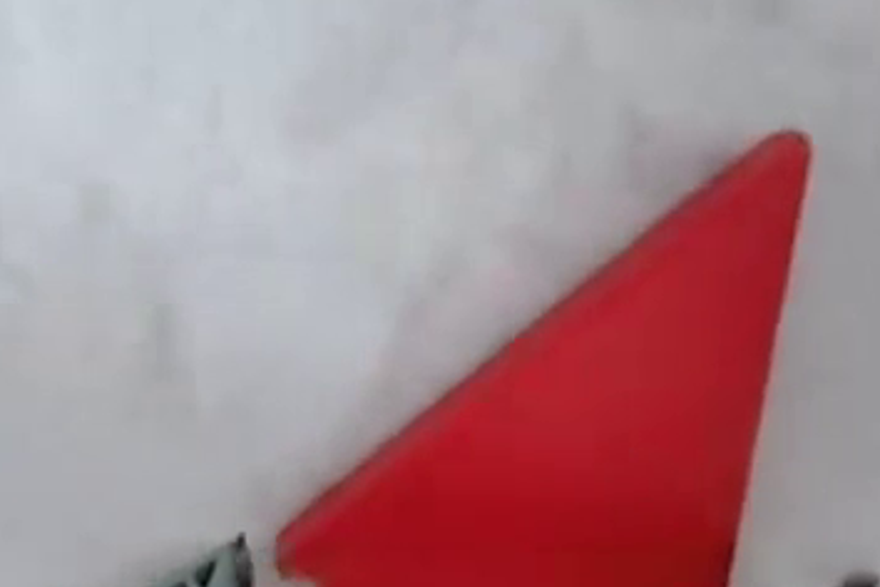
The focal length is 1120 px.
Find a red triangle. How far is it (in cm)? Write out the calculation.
Location: (582, 536)
Endpoints: (355, 469), (735, 544)
Size in the image = sqrt((735 - 355)**2 + (544 - 469)**2) = 387 px
True size ~ 4.2 cm
Depth = focal length * true size / size in the image = 1120 * 4.2 / 387 = 12.2 cm
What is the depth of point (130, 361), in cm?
12.3
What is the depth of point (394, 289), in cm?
12.1
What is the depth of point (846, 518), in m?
0.129
